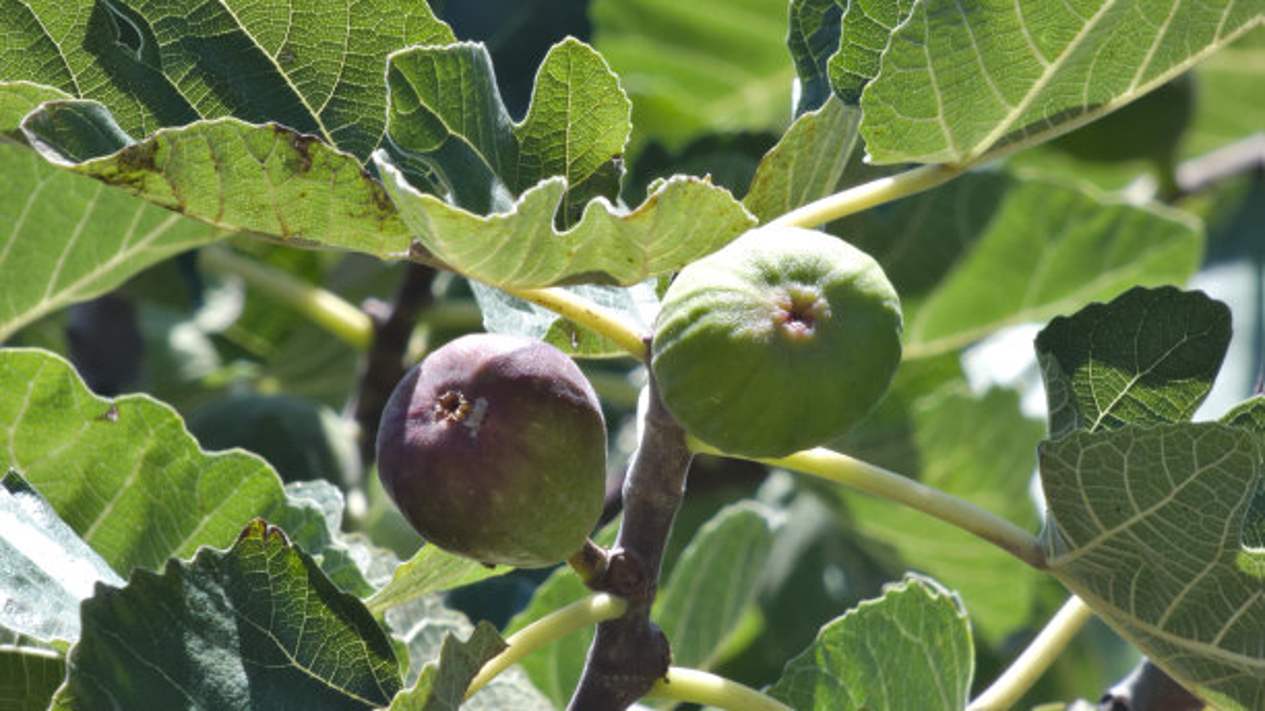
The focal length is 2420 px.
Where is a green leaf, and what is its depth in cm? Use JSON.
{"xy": [242, 180], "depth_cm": 43.0}
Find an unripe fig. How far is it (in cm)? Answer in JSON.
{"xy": [776, 342], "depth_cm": 41.4}
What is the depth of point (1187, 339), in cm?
50.2
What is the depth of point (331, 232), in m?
0.443
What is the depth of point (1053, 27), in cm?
45.6
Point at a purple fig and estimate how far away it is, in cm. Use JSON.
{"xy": [497, 451], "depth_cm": 43.2}
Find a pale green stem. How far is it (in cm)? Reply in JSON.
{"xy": [906, 497], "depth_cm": 46.4}
